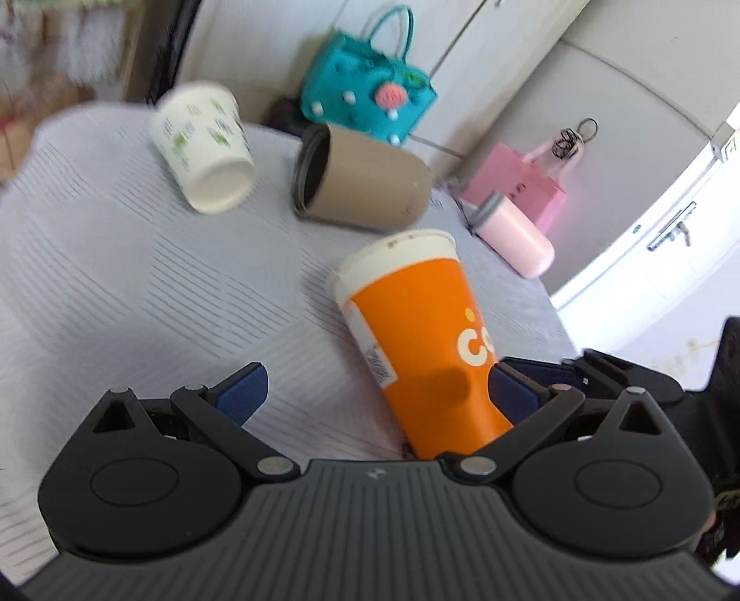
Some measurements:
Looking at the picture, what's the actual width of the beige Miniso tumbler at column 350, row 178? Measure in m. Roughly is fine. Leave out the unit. 0.07
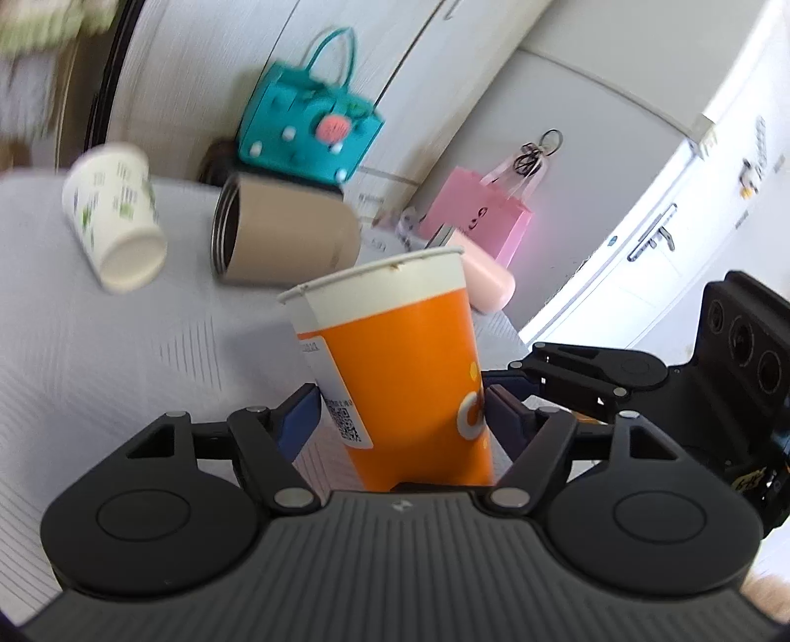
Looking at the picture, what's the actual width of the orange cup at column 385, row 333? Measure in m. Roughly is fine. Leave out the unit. 0.06
